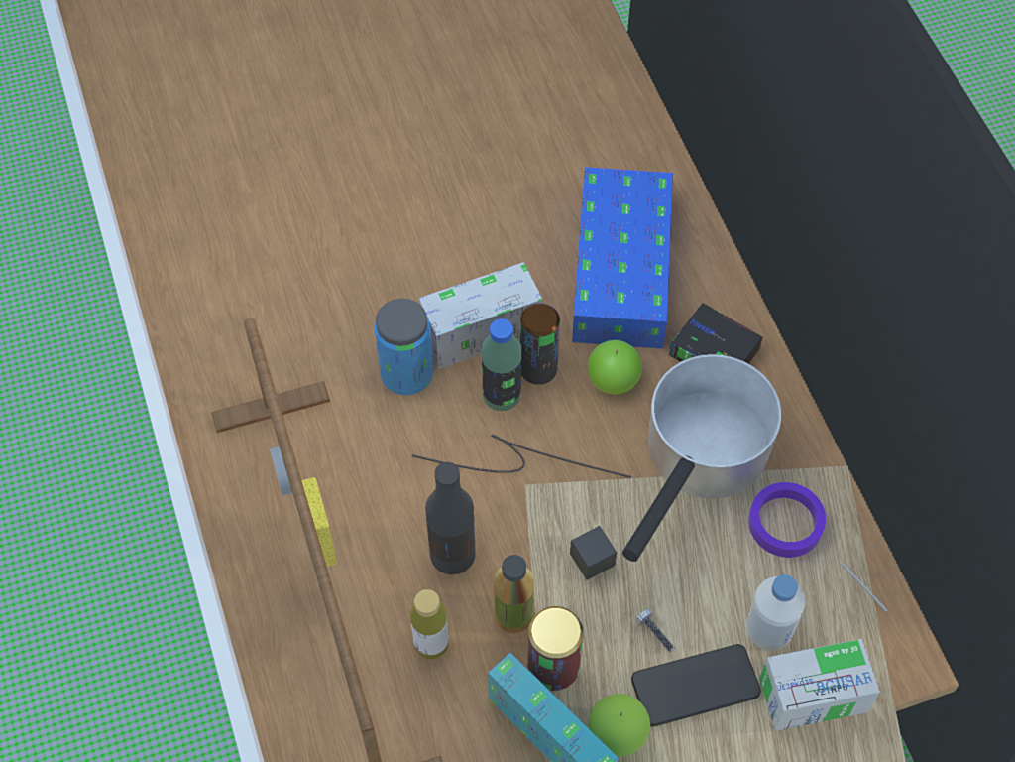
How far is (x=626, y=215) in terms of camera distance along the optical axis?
2301 mm

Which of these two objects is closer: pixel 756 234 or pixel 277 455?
pixel 277 455

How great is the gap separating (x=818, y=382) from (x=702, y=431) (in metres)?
0.698

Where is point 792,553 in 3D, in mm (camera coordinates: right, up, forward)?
(372, -224, 2097)

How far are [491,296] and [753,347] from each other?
0.372m

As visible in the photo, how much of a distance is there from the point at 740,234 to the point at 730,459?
0.921 m

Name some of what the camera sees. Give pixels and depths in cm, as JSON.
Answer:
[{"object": "phone", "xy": [696, 685], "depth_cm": 201.1}]

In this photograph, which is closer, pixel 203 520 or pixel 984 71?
pixel 203 520

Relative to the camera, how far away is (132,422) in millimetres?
3274

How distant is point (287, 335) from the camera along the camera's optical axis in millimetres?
2284

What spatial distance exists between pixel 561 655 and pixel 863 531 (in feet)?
1.571

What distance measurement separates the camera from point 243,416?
2.204 metres

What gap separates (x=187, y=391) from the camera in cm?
223.8

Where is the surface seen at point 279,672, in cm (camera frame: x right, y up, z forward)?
(-28.8, -36.7, 203.0)

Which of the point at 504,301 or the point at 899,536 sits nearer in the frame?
the point at 504,301

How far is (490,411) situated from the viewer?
7.289 feet

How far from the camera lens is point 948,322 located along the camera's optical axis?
226.9 cm

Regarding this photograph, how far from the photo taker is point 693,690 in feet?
6.586
